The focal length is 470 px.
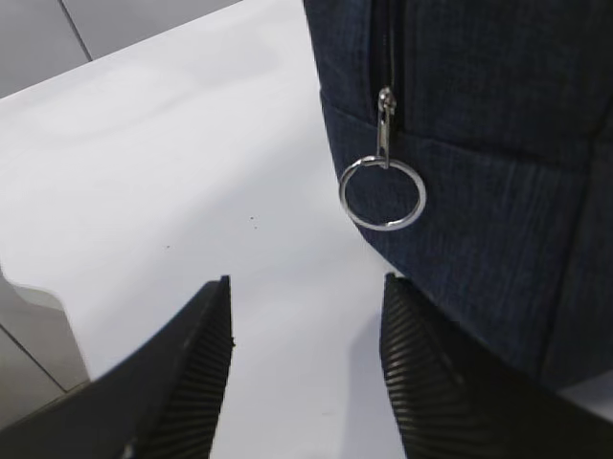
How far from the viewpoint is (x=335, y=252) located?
24.9 centimetres

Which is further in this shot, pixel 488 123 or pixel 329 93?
pixel 329 93

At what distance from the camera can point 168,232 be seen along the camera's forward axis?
297mm

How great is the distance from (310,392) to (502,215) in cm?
10.5

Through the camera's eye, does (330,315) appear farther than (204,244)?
No

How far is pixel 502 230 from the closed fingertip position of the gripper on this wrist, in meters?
0.065

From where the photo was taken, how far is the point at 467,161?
135 millimetres

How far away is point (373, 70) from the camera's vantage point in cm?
14.1

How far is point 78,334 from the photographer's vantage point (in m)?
0.245

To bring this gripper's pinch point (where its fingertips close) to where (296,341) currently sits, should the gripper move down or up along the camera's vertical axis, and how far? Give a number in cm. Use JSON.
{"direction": "down", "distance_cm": 3.3}

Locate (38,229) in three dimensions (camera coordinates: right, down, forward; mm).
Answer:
(-193, 12, 340)

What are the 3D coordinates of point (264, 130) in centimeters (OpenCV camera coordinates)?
(-3.5, -6.5, 37.5)

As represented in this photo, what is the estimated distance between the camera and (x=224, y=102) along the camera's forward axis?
0.439 meters

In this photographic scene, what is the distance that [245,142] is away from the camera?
368mm

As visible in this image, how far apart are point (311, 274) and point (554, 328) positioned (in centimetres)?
12.1

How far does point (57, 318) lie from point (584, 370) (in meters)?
0.250

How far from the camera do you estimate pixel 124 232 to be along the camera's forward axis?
0.309 metres

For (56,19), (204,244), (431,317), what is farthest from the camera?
(56,19)

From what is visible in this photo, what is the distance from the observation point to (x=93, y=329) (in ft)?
0.803

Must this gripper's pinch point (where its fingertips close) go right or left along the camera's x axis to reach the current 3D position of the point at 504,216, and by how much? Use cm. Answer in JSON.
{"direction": "right", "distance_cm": 5.8}

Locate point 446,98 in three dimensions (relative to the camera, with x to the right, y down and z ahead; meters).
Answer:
(0.037, -0.030, 0.127)

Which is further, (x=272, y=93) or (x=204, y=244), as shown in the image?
(x=272, y=93)

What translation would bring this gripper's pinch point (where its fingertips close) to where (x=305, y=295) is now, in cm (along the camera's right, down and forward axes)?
(-0.1, 1.6, 10.9)

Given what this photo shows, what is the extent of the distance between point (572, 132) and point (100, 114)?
1.566 ft

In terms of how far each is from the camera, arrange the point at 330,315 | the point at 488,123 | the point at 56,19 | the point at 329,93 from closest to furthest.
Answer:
the point at 488,123
the point at 329,93
the point at 330,315
the point at 56,19

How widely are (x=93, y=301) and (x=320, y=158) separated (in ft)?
0.545
